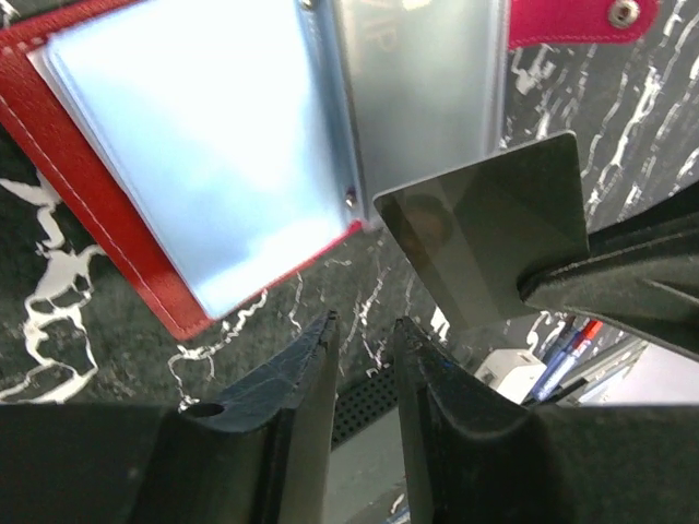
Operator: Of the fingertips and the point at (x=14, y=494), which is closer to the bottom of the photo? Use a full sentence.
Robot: The point at (x=14, y=494) is nearer the bottom of the photo than the fingertips.
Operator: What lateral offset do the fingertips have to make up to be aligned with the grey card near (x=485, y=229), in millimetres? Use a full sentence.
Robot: The arm's lateral step to align the jaws with the grey card near (x=485, y=229) is 37 mm right.
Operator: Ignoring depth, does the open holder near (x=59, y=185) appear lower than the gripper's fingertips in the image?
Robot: No.
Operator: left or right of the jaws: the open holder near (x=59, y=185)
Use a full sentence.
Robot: Relative to my fingers, the open holder near (x=59, y=185) is on my left.
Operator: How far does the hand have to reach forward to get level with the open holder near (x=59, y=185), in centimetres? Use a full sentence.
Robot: Projected onto the approach axis, the distance from the fingertips to the open holder near (x=59, y=185) comes to 0.6 cm.
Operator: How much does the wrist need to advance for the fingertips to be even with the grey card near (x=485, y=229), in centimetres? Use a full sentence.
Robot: In the gripper's forward direction, the gap from the tips to the grey card near (x=485, y=229) measures 1.8 cm.
